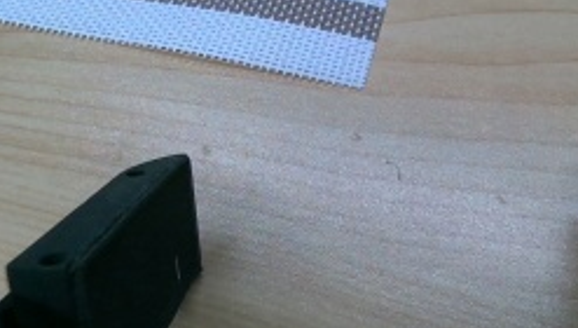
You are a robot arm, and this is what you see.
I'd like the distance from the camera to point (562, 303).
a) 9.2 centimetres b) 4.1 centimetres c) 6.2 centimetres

a

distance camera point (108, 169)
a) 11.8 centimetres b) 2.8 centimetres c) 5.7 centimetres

a

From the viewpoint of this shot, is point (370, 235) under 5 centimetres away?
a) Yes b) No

b

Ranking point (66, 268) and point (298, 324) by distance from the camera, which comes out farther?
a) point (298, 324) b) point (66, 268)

a

